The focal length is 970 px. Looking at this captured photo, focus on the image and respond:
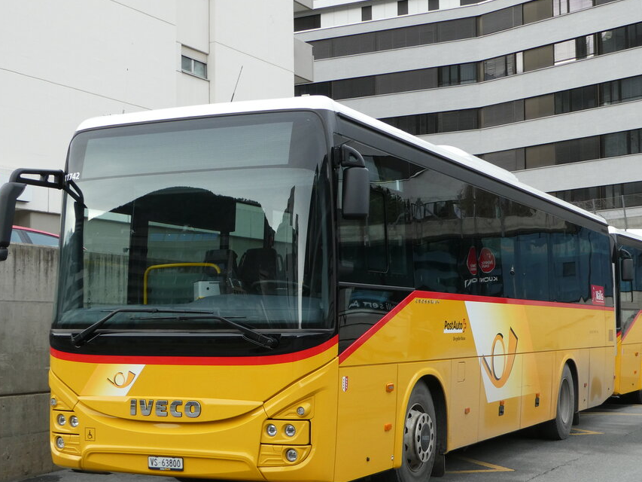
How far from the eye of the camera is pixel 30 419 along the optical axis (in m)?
9.59

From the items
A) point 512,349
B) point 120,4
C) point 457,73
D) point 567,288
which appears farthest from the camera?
point 457,73

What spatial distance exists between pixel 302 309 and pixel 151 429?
147 centimetres

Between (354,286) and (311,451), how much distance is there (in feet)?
4.27

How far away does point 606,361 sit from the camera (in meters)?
15.3

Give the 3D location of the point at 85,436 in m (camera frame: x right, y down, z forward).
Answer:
(-1.81, 1.50, 7.36)

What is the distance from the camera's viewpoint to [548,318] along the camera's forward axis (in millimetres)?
12274

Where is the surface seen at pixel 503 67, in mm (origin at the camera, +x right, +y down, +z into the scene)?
(10845, -10277, 57665)

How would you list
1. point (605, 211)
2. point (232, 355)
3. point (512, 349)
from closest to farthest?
point (232, 355) → point (512, 349) → point (605, 211)

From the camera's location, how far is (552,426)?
12.6m

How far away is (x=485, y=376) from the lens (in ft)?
33.0

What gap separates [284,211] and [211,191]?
2.03 ft

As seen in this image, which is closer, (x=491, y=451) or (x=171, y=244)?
(x=171, y=244)

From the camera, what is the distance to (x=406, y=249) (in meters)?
8.35

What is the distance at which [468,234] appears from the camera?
981cm

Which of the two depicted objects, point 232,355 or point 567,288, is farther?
point 567,288

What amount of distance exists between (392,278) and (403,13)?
59121 millimetres

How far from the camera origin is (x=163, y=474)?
7098 mm

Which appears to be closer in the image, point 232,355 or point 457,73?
point 232,355

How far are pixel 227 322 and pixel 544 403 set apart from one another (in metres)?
6.36

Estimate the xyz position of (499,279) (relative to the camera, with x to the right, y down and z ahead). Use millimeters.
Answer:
(1962, 419, 10615)

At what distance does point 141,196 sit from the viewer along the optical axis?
24.5ft

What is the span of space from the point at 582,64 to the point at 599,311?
40.5 meters
